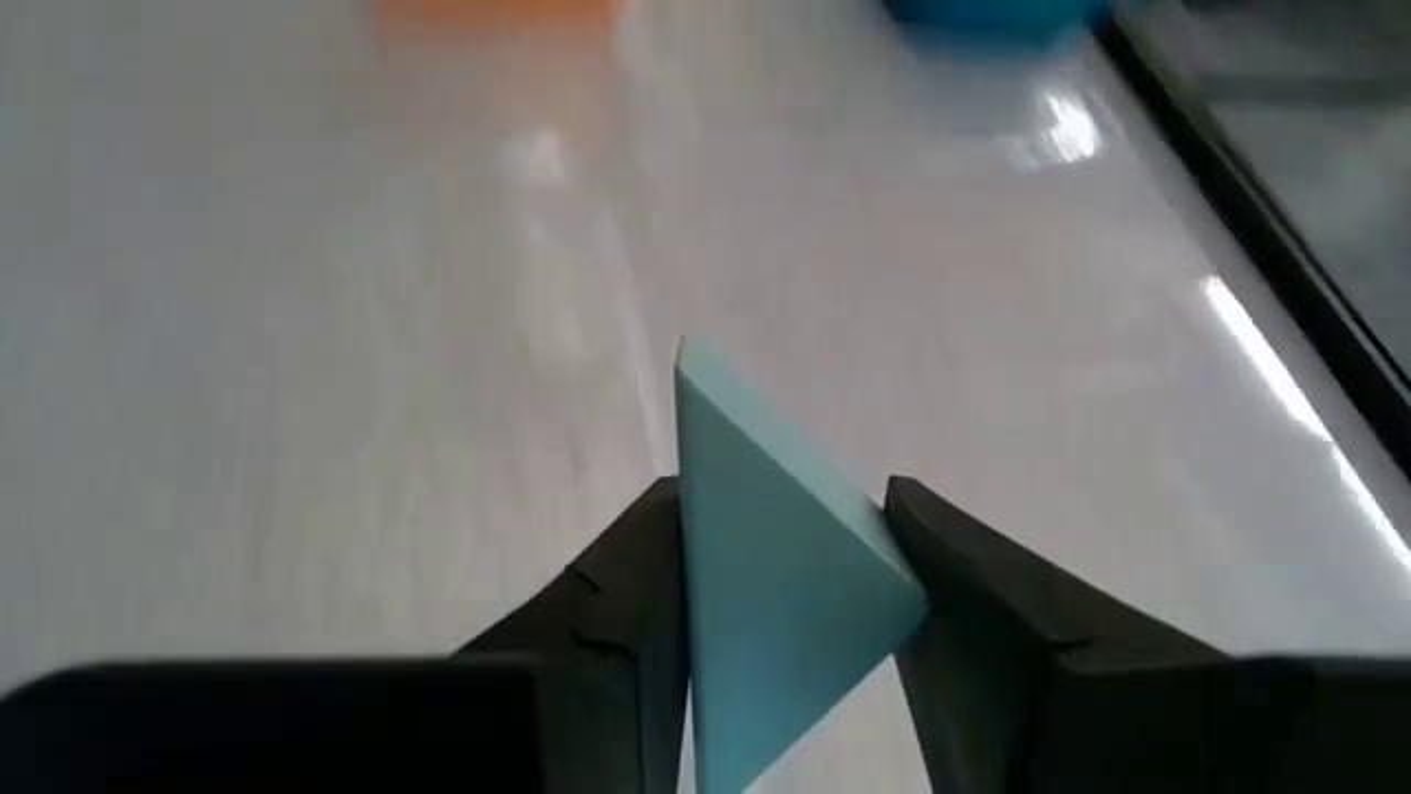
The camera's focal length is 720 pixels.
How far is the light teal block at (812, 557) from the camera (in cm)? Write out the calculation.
Physical span ≈ 2.5 cm
Edge pixels: (687, 566), (898, 552)
Span in the image = √((898 − 687)² + (566 − 552)²) = 211 px
Distance from the camera = focal length × physical span ÷ span in the image = 720 × 2.5 ÷ 211 = 8.5 cm
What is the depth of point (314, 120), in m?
0.266
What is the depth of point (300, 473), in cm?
20.5
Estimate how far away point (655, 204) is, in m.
0.286
